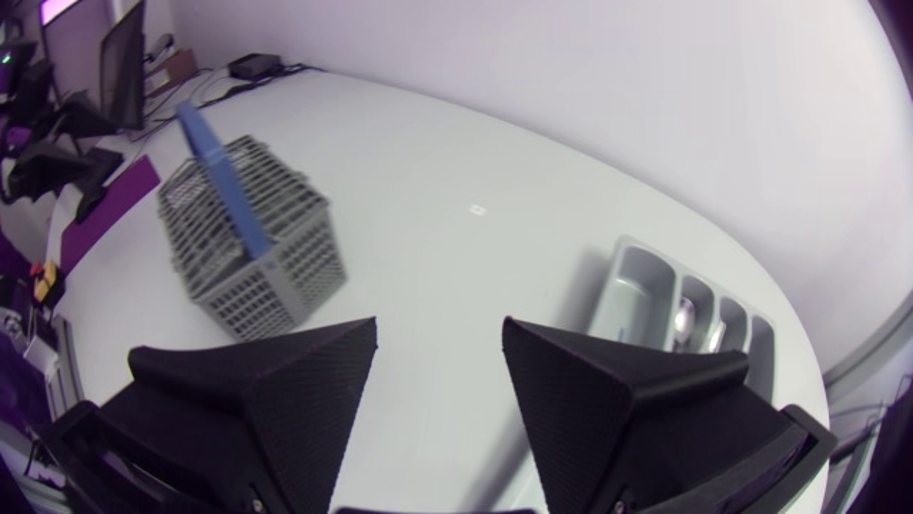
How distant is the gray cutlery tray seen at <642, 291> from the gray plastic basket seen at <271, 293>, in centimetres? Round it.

41

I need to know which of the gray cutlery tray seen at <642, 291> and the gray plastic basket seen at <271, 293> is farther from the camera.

gray cutlery tray

